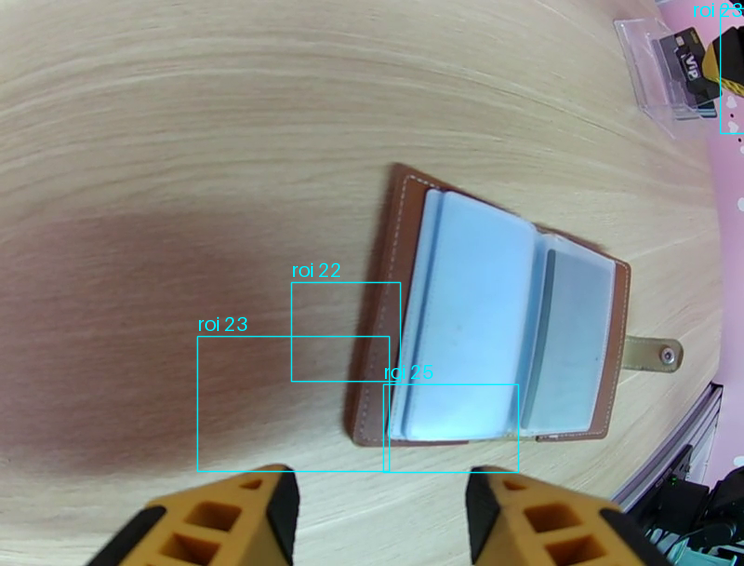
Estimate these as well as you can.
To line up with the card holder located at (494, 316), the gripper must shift right.
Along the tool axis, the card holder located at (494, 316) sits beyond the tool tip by 72 millimetres.
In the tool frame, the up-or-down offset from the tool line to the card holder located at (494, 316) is 5 millimetres up.
